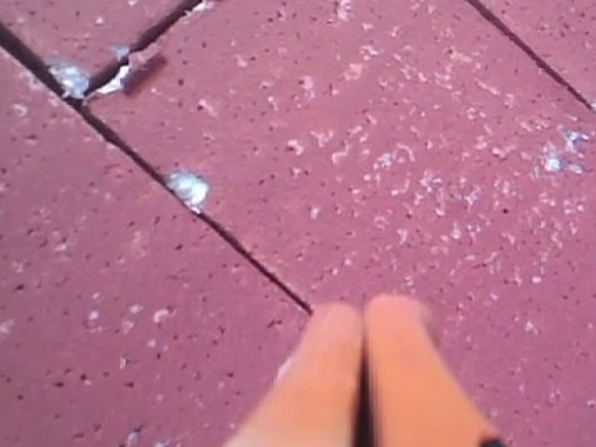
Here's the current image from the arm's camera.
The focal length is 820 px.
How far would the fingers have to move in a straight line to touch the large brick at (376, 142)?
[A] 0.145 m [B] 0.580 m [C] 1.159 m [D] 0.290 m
[A]
